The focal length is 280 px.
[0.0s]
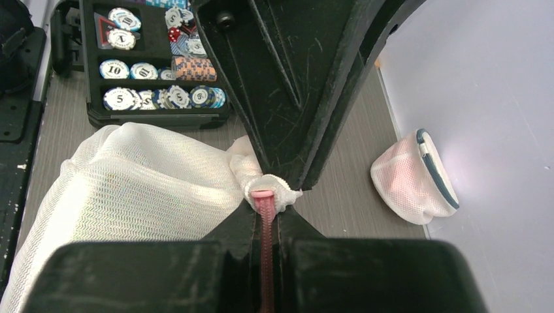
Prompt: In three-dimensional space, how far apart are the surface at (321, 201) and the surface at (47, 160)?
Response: 44.0 cm

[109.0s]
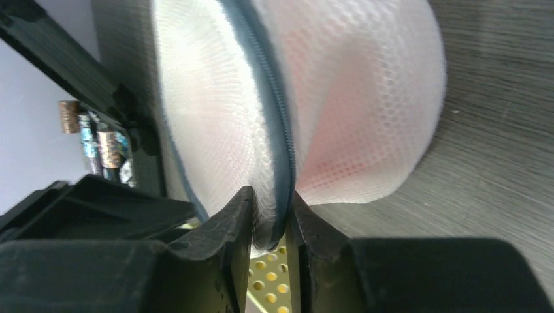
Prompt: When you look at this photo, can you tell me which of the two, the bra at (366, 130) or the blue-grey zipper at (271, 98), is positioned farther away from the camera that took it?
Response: The bra

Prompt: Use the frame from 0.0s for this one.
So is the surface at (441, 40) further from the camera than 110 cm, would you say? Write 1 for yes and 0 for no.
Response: 0

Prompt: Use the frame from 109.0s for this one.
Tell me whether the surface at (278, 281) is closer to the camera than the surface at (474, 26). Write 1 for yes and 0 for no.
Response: 0

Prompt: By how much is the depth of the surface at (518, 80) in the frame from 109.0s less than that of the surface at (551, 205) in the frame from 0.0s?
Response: 30.9 cm

